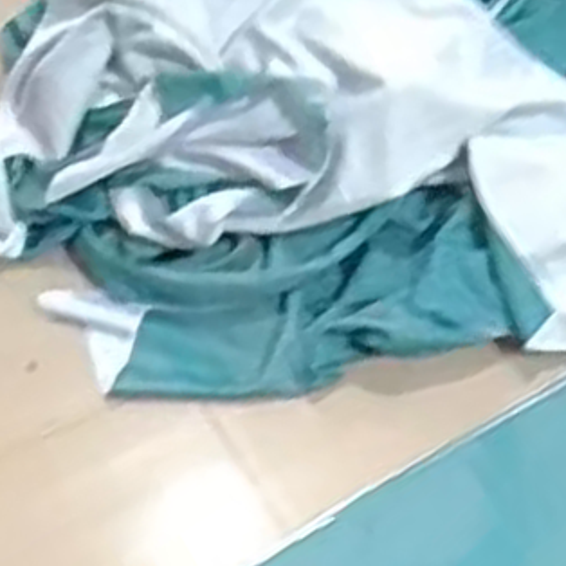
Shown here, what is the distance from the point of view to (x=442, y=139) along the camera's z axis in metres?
0.76

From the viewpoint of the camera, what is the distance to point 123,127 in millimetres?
769

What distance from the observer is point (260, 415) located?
0.71 m

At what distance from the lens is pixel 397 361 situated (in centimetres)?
73.1

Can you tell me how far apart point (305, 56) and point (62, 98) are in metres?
0.15

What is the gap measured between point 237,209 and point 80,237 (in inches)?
3.57

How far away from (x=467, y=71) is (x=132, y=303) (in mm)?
235

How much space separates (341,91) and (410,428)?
0.20 m

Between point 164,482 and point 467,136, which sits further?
point 467,136

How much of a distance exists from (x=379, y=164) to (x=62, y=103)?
199mm

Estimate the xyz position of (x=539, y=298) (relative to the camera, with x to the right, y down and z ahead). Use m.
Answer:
(0.146, 0.009, 0.746)

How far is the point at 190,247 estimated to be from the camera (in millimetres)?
747

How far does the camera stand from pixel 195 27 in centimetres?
79.4

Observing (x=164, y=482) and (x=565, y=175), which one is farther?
(x=565, y=175)

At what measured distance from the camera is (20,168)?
797mm

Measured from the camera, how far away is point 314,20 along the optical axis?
78.8 centimetres

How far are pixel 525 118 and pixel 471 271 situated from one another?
0.336ft

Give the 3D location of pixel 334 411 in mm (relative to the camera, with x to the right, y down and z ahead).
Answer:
(28, 70, 717)

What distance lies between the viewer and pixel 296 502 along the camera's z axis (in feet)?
2.24

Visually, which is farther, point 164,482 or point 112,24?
point 112,24

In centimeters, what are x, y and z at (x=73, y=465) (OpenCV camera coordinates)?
(-10.9, 9.5, 69.7)
